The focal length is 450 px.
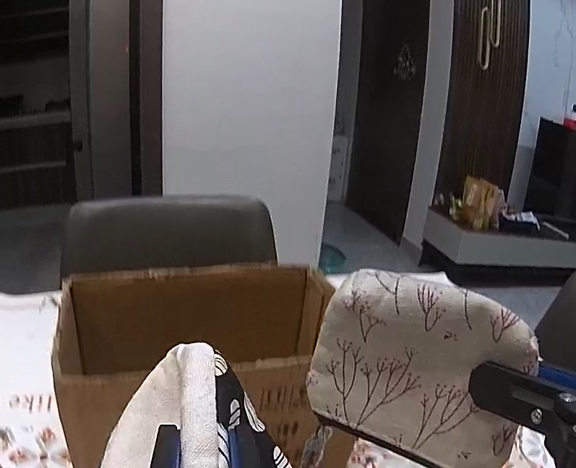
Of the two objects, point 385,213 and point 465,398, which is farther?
point 385,213

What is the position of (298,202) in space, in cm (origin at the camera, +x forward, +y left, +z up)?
(161.2, -3.8, 11.5)

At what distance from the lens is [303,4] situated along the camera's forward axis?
4.489 ft

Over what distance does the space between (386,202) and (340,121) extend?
92.8cm

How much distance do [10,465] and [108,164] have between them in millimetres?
1377

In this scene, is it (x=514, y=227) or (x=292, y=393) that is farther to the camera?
(x=514, y=227)

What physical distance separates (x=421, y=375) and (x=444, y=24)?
2.845 meters

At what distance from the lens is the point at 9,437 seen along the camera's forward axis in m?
0.342

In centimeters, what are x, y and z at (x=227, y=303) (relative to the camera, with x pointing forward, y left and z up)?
(41.4, 5.7, -6.5)

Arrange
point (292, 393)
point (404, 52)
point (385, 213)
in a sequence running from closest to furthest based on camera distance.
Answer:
point (292, 393) → point (404, 52) → point (385, 213)

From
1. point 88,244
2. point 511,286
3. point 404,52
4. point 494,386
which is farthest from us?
point 404,52

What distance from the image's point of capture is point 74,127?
4.963 feet

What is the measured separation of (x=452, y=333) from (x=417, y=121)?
117.06 inches

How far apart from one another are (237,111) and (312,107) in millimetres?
262

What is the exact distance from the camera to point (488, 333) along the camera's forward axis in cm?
15.7

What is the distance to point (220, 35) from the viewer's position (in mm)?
1326

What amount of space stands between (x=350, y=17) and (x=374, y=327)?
3.864 meters

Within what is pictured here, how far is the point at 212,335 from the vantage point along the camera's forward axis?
1.379ft

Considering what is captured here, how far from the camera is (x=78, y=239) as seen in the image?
68.9 cm

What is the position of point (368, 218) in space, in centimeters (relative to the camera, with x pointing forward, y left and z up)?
(357.0, -65.5, 13.6)

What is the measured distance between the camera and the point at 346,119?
12.447 feet

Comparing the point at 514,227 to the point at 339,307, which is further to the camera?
the point at 514,227

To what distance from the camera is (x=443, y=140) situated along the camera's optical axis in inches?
103.41
